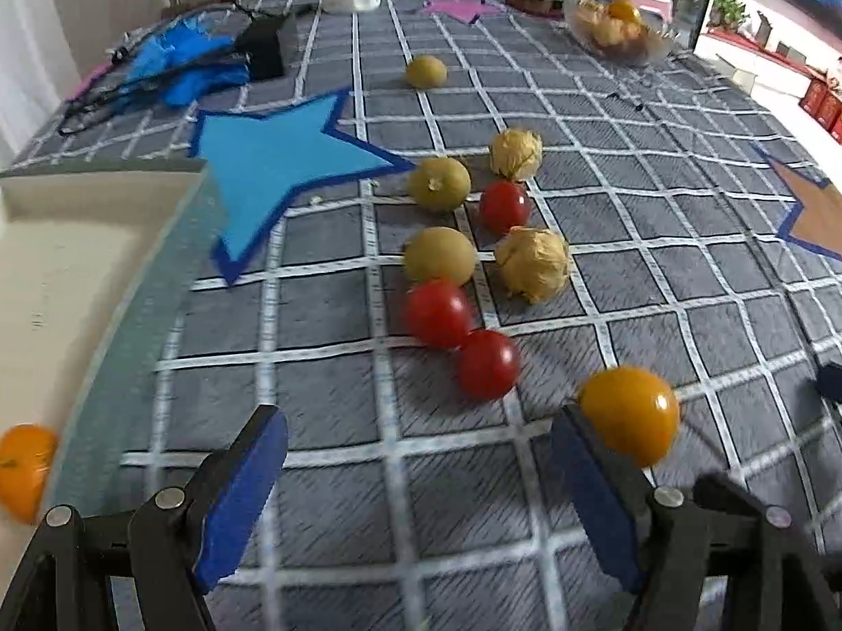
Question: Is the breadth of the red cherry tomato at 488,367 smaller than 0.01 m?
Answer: no

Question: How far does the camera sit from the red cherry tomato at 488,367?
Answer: approx. 0.131 m

